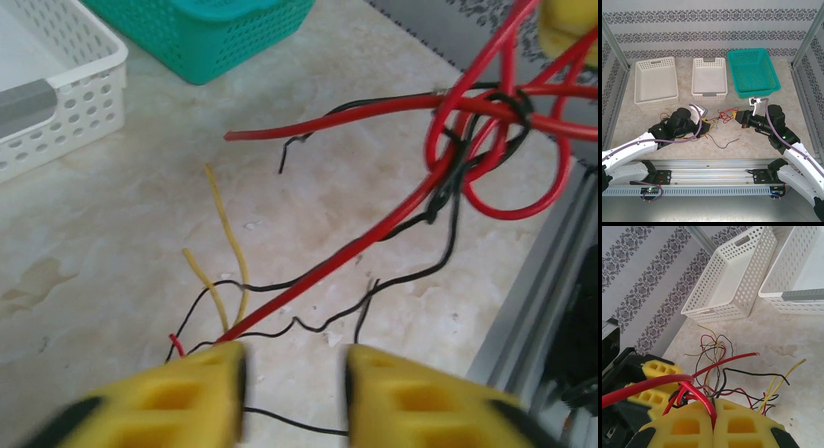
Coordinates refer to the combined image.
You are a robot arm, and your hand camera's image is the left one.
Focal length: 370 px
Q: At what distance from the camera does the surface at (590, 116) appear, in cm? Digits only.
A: 53.6
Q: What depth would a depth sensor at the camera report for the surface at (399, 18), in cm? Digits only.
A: 63.8
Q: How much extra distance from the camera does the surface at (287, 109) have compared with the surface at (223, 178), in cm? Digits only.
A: 7.0
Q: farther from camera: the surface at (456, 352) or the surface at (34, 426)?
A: surface at (456, 352)
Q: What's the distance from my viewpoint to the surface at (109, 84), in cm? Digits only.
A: 28.1
